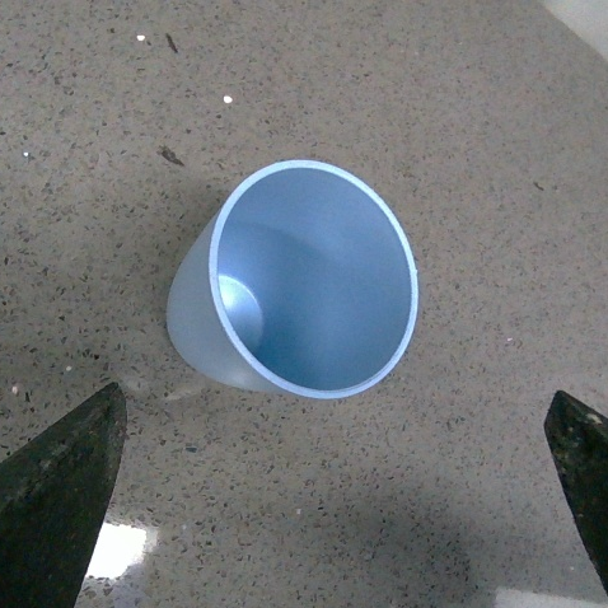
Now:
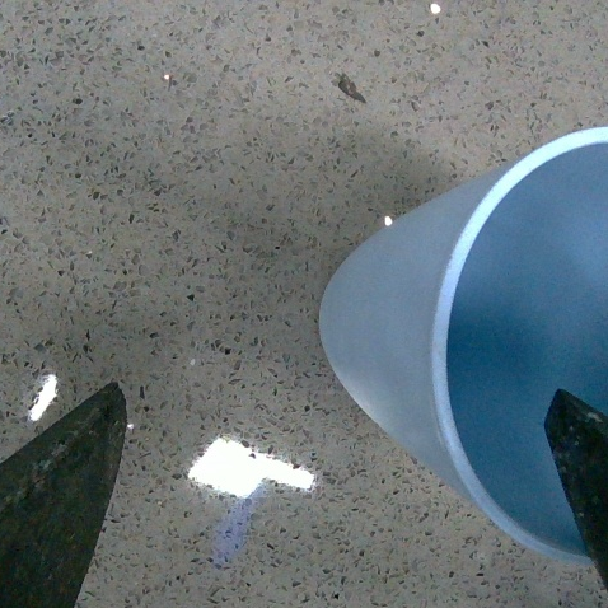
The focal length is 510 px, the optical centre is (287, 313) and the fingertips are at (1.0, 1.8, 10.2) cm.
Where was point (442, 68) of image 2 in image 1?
[237, 139]
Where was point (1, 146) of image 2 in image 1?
out of view
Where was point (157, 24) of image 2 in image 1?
[14, 116]
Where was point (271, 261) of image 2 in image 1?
[124, 285]
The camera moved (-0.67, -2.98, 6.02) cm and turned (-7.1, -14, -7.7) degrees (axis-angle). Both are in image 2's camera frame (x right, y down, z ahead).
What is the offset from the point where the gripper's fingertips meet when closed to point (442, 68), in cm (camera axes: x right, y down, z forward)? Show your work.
Match in image 1: (237, 139)
Lens distortion: small
Without the rotation = (237, 139) rotated by (7.1, 14, 7.7) degrees = (393, 65)
Shift in x = 393 - 442 = -49 px
Pixels from centre = 393 - 287 = 106 px
Depth = (focal length × move right - pixels from centre × move ahead) / shift = (510 × (-0.67) - 106 × 6.02) / (-49) = (-341.7 - 638.12) / (-49) = -979.82 / (-49) = 20.0 cm
Right of the camera = (x - centre x) × depth / focal length = (442 - 287) × 20.0 / 510 = 6.1 cm
Down from the camera = (y - centre y) × depth / focal length = (68 - 313) × 20.0 / 510 = -9.6 cm
From the fingertips = (right, down, depth) - fingertips = (6.1, -9.6, 20.0) - (1.0, 1.8, 10.2) = (5.1, -11.4, 9.8) cm
Between the fingers? no
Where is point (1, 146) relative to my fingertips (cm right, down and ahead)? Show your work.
Match in image 1: out of view, so can't triangulate
Depth ≈ 15.6 cm
Right of the camera = (x - centre x) × depth / focal length = (1 - 287) × 15.6 / 510 = -8.7 cm
Down from the camera = (y - centre y) × depth / focal length = (146 - 313) × 15.6 / 510 = -5.1 cm
From the fingertips = (right, down, depth) - fingertips = (-8.7, -5.1, 15.6) - (1.0, 1.8, 10.2) = (-9.7, -6.9, 5.4) cm
Between the fingers? no
